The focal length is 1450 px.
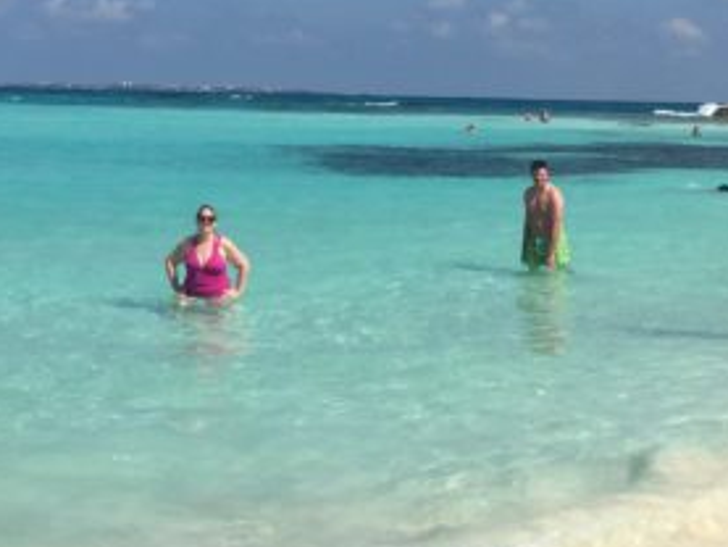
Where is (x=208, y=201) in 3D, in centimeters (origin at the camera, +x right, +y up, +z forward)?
(-273, 128, 2597)

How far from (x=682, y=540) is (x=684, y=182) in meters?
26.8

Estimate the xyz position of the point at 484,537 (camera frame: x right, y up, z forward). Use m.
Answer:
(0.52, -1.14, 6.27)

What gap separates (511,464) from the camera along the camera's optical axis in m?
7.54

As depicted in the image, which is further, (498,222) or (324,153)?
(324,153)

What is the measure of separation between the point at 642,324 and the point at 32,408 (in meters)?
5.40

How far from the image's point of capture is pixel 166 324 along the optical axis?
1210cm

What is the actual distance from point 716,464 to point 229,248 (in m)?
6.45

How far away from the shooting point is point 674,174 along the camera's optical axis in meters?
35.2

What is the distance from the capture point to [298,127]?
6955 cm

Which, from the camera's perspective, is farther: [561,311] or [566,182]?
[566,182]

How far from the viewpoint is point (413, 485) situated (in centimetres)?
719

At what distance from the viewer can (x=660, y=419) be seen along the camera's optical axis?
8513mm

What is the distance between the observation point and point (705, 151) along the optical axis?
49.0 m

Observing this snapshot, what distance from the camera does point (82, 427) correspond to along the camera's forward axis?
8472 mm

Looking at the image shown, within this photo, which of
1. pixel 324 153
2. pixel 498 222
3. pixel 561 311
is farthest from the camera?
pixel 324 153

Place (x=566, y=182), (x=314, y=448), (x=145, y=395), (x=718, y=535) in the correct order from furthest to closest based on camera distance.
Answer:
1. (x=566, y=182)
2. (x=145, y=395)
3. (x=314, y=448)
4. (x=718, y=535)

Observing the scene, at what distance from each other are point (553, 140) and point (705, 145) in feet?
21.7

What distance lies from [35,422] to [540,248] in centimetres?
794

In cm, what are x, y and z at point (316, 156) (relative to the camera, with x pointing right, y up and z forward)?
(-137, 343, 4260)

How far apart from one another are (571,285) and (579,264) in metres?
1.90

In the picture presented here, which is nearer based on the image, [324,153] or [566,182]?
[566,182]

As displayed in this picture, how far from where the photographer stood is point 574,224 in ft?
72.4
